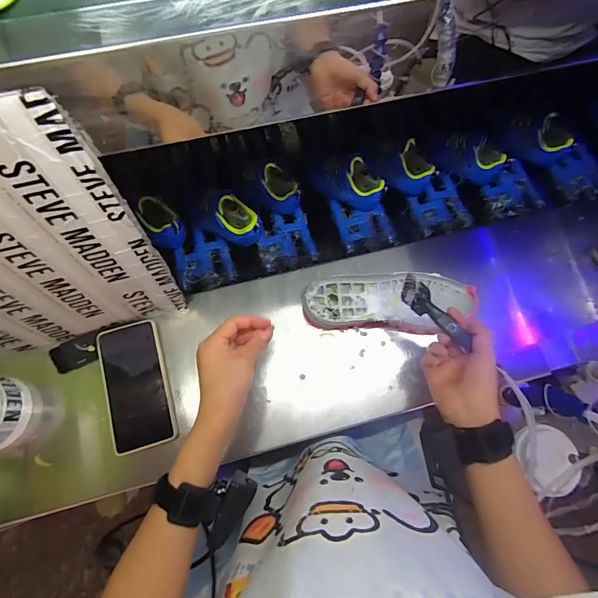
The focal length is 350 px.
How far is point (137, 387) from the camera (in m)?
0.47
